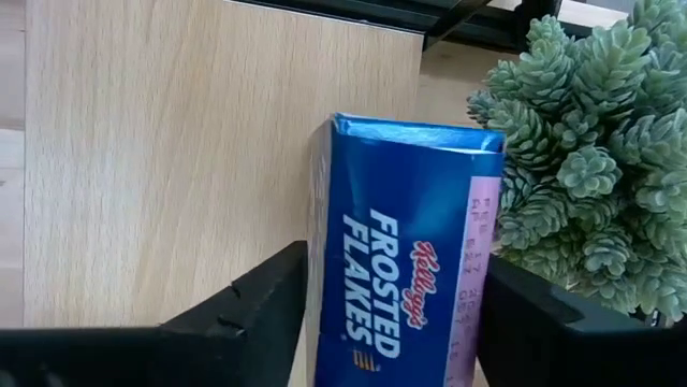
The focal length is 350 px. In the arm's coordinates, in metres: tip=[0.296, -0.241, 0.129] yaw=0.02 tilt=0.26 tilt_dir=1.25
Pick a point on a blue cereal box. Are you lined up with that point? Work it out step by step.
Blue cereal box: at (403, 253)
Spot straight below the gripper: (384, 253)
Error right in the picture ≈ -0.003 m
Error up in the picture ≈ 0.011 m
Picture right, in the arm's axes = (cos(yaw), sin(yaw)) = (cos(0.02), sin(0.02)) = (1.000, 0.020)
Picture up, in the arm's axes = (-sin(yaw), cos(yaw)) = (-0.020, 1.000)
Move = error right · picture right + error up · picture up = -0.003 · (1.000, 0.020) + 0.011 · (-0.020, 1.000) = (-0.003, 0.011) m
New position = tip + move = (0.296, -0.241) + (-0.003, 0.011) = (0.293, -0.230) m
Length of the move = √((-0.003)² + 0.011²) = 0.011 m
Lined up (within 0.02 m)? 0.011 < 0.02, so yes
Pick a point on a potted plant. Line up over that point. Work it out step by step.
Potted plant: at (585, 151)
Spot straight below the gripper: (384, 253)
Error right in the picture ≈ 0.080 m
Error up in the picture ≈ 0.032 m
Picture right, in the arm's axes = (cos(yaw), sin(yaw)) = (cos(0.02), sin(0.02)) = (1.000, 0.020)
Picture up, in the arm's axes = (-sin(yaw), cos(yaw)) = (-0.020, 1.000)
Move = error right · picture right + error up · picture up = 0.080 · (1.000, 0.020) + 0.032 · (-0.020, 1.000) = (0.079, 0.034) m
New position = tip + move = (0.296, -0.241) + (0.079, 0.034) = (0.375, -0.207) m
Length of the move = √(0.079² + 0.034²) = 0.086 m
Lined up already (within 0.02 m)? 0.086 ≥ 0.02, so no
